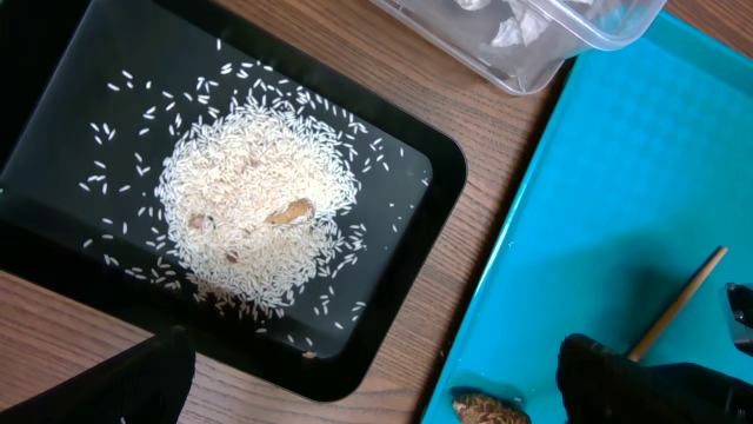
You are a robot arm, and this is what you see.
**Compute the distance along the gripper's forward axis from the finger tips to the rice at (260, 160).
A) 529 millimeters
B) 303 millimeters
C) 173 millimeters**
C

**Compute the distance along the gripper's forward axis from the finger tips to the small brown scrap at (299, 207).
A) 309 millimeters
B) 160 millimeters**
B

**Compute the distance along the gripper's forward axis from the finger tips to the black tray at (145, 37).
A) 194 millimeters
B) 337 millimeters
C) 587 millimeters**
A

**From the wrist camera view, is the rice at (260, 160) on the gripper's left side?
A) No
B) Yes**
B

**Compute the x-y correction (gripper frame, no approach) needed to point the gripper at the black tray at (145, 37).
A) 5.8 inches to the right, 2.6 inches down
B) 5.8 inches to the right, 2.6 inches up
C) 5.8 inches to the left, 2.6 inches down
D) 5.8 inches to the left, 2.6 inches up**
D

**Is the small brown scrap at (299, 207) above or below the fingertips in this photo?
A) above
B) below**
A

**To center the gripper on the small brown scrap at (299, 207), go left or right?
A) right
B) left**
B

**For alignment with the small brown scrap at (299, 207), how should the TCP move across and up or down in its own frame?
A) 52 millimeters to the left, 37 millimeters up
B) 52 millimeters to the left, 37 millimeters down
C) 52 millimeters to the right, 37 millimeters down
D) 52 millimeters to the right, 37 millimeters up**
B

